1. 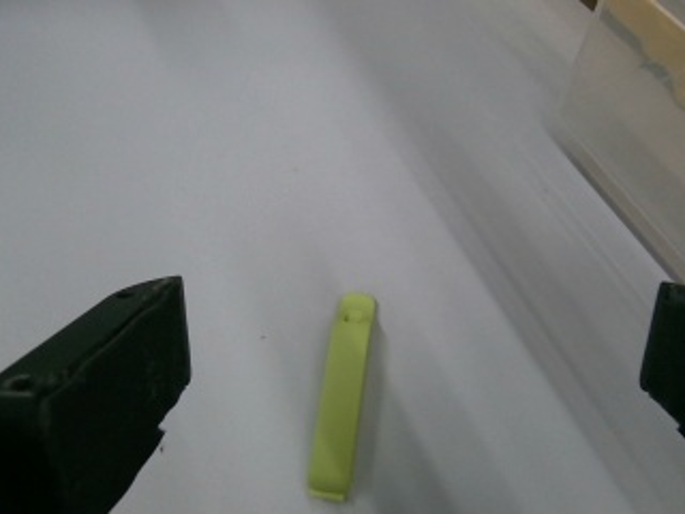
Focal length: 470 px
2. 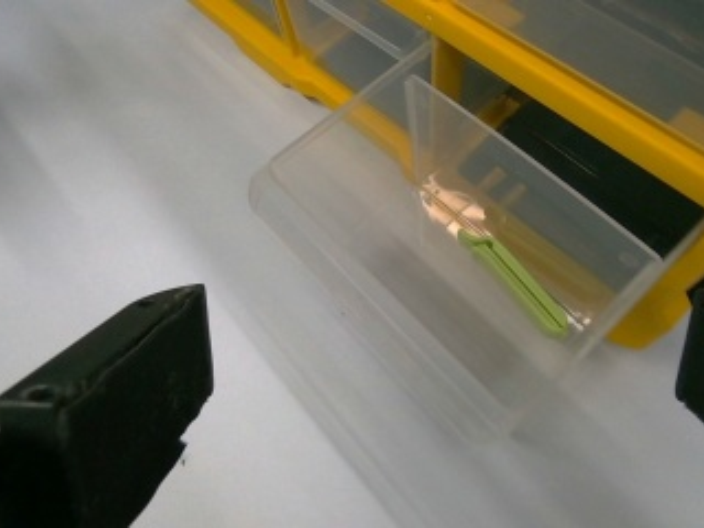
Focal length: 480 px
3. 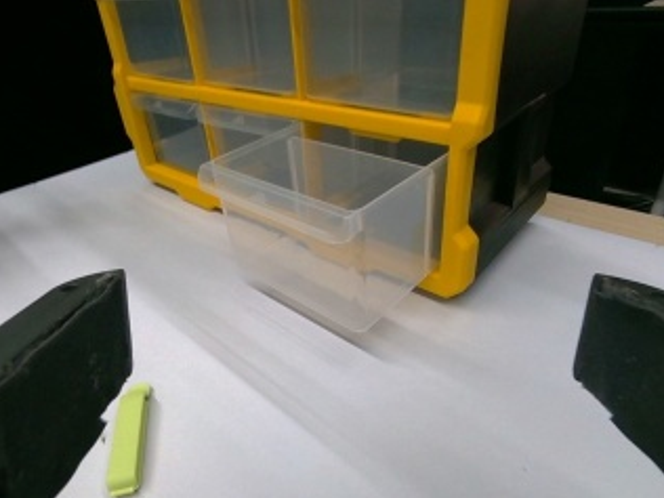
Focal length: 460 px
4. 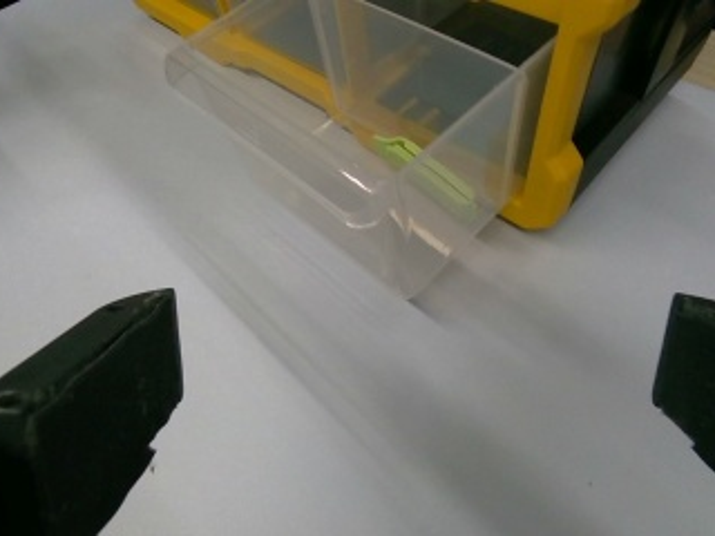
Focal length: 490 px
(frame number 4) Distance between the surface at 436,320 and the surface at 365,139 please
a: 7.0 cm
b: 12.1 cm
b
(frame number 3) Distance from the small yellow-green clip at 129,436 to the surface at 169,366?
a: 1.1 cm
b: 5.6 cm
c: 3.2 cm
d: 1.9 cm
b
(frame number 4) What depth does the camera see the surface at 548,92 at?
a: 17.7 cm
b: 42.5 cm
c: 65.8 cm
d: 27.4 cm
a
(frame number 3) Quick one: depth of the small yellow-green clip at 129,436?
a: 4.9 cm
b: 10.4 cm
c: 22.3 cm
c
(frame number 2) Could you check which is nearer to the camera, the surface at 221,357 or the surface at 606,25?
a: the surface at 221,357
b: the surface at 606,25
b
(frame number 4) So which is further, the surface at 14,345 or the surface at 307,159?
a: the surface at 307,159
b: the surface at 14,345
b
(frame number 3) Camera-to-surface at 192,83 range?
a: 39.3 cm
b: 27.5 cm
a
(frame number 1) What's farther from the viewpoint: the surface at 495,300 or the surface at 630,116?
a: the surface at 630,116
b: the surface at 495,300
b
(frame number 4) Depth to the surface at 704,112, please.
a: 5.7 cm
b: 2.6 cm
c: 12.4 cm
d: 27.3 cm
d
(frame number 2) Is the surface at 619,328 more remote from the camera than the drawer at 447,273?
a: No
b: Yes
a
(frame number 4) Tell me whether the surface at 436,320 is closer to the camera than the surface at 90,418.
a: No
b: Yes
a
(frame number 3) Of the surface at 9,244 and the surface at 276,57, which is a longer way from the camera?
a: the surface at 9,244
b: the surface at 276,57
a
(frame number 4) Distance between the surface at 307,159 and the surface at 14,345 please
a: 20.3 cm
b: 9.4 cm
a
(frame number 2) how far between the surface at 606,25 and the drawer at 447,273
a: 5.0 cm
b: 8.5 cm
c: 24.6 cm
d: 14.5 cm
d
